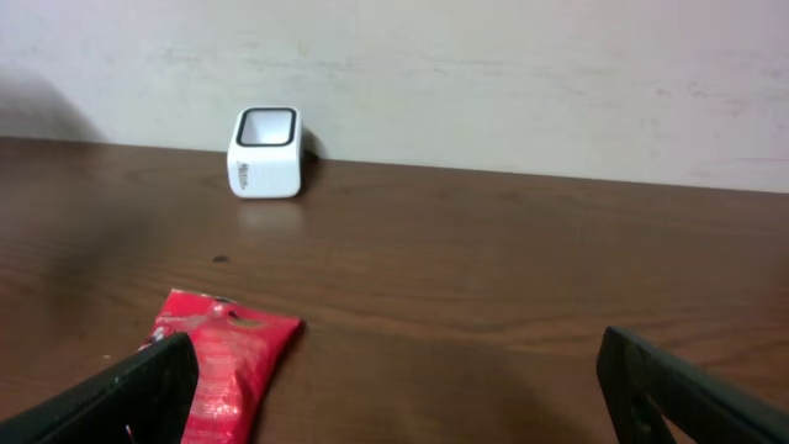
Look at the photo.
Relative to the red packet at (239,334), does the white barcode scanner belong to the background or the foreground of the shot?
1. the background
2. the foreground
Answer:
1. the background
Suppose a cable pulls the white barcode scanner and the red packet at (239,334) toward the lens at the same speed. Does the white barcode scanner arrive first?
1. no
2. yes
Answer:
1. no
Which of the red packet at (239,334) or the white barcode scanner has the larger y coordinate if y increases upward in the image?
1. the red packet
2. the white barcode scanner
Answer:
2. the white barcode scanner
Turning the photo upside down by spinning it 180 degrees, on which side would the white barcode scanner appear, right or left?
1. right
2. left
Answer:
1. right
